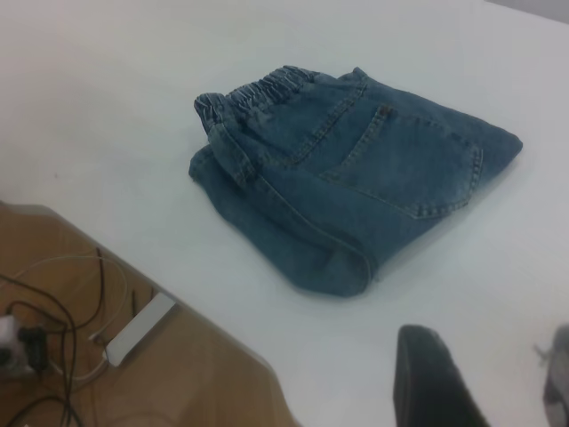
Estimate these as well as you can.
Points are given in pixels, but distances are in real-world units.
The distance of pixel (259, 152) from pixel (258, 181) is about 0.028 m.
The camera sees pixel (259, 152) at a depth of 0.497 m.
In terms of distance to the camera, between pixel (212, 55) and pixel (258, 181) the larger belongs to pixel (212, 55).
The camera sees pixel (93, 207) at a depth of 0.576 m.
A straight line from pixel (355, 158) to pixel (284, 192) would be 0.081 m long.
